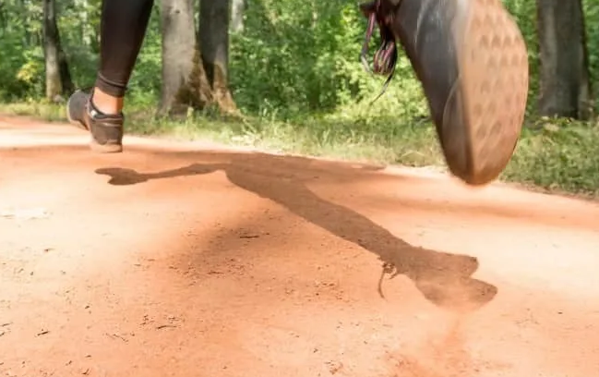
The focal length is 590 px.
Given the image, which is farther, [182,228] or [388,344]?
[182,228]

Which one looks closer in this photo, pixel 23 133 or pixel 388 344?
pixel 388 344

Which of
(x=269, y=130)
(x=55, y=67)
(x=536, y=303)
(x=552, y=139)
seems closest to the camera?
(x=536, y=303)

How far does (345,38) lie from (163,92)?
9.43ft

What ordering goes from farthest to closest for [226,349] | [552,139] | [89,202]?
[552,139], [89,202], [226,349]

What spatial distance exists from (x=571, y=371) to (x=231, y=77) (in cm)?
829

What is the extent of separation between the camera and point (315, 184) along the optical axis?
7.90 feet

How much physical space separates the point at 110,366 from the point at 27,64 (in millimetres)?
14024

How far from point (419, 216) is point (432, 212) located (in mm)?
124

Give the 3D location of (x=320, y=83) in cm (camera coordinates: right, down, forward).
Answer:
(25, -142, 792)

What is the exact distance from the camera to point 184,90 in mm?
6053

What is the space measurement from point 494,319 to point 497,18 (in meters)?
0.53

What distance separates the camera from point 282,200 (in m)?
2.02

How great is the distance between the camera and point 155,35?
14.8m

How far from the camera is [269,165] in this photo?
2.91 metres

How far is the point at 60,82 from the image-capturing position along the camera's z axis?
423 inches

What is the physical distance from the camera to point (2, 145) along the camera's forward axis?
11.6 feet

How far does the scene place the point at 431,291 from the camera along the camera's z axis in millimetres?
1267

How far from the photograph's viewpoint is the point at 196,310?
1.07 metres

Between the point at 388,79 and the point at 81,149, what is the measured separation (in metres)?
2.60

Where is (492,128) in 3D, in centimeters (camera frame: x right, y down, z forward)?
(30, -10, 101)

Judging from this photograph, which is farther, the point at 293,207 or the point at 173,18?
the point at 173,18

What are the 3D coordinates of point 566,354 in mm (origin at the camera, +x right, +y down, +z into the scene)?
(407, 254, 1033)
